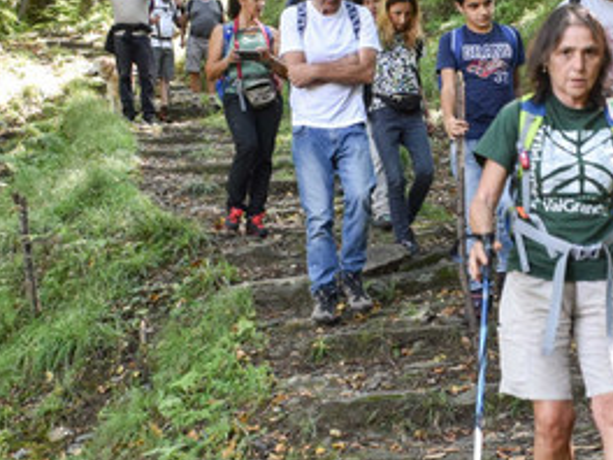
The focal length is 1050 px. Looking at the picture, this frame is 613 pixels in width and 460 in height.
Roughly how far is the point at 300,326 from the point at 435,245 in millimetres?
1506

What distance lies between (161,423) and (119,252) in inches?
100

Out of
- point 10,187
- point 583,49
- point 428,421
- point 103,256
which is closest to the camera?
point 583,49

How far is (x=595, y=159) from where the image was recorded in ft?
12.6

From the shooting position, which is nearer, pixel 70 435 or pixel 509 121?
pixel 509 121

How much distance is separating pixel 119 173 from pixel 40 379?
3198 millimetres

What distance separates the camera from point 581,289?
12.9 feet

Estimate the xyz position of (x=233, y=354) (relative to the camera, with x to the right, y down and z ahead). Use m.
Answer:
(-0.47, 0.77, 6.64)

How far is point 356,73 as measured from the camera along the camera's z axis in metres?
6.40

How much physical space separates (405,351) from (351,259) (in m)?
0.68

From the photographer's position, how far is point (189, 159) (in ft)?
37.4

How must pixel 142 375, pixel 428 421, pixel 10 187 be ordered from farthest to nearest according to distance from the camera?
pixel 10 187
pixel 142 375
pixel 428 421

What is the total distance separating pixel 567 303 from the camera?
3.94 m

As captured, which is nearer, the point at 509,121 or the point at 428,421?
the point at 509,121

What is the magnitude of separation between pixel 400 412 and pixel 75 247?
12.7 ft

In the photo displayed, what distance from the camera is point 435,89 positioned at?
41.9 feet

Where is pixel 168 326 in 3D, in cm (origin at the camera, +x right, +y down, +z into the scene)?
(-97, 67, 734)

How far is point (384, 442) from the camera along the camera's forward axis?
5.72 meters

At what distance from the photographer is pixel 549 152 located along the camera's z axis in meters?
3.87

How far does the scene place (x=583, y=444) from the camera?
18.3 ft

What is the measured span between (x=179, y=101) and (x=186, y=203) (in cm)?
571

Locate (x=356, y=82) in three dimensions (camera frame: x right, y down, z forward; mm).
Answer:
(291, -895, 6454)

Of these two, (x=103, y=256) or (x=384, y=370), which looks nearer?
(x=384, y=370)
